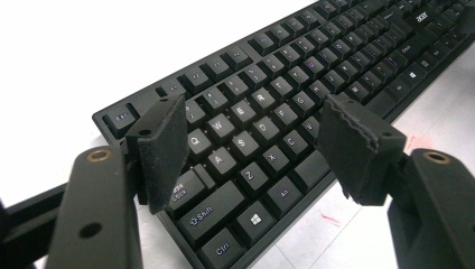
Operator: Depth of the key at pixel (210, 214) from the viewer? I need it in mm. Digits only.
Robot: 133
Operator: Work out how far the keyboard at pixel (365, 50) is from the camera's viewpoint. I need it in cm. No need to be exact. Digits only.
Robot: 21
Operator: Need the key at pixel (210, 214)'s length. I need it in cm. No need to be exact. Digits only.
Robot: 4
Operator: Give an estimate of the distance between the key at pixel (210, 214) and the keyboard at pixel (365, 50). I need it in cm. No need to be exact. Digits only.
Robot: 19
